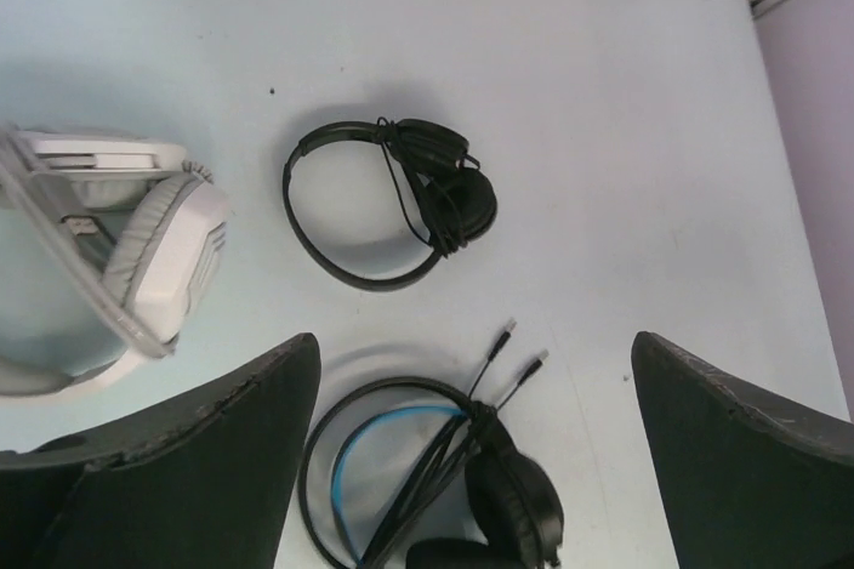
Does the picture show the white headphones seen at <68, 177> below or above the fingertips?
above
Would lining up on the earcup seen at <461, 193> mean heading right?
no
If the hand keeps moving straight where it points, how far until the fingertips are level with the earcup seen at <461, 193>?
27.3 centimetres
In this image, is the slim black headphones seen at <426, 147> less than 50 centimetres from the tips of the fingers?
yes
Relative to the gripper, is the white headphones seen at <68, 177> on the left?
yes
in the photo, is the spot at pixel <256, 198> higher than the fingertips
yes
